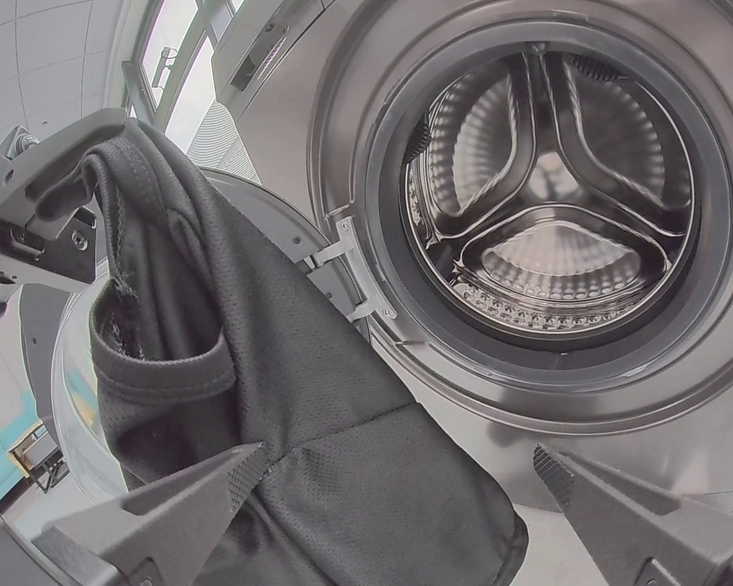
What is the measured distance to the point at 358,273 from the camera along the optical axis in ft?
1.114

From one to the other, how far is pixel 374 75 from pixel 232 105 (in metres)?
0.219

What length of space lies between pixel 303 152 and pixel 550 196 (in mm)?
381

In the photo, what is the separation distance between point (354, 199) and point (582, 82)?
1.288ft

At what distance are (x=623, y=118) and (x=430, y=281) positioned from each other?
388 millimetres

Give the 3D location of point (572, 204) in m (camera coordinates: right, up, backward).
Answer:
(0.326, 0.146, -0.383)

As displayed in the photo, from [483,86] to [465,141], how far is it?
101 millimetres

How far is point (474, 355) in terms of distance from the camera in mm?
295

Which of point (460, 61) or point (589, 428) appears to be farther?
point (589, 428)

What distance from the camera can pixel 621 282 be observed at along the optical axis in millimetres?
393

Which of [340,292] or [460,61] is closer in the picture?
[460,61]

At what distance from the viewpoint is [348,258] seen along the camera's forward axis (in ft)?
1.093

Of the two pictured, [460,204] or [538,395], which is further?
[460,204]

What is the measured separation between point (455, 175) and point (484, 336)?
33.6 centimetres

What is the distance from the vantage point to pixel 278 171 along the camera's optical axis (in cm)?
33.6

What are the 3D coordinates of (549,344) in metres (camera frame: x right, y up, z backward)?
(0.211, -0.059, -0.293)

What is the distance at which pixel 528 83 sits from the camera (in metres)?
0.344

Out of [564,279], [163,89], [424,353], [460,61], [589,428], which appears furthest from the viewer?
[163,89]

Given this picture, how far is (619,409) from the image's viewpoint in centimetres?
21.4

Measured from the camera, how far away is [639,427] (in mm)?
193

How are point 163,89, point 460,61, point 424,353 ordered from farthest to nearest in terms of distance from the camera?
point 163,89 → point 424,353 → point 460,61

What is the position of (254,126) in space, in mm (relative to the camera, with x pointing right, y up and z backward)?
(-142, 207, -322)

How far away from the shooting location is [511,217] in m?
0.463
